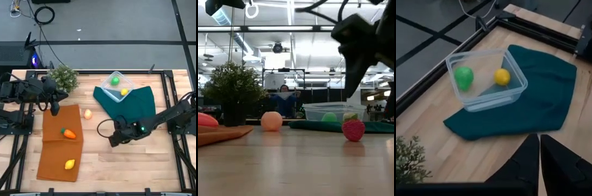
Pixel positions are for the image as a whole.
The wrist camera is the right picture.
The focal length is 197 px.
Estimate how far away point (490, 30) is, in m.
0.720
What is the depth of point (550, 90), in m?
0.573
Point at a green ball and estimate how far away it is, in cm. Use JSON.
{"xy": [464, 77], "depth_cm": 50.3}
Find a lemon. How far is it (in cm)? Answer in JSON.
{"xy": [502, 76], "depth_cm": 52.6}
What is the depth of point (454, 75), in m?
0.505
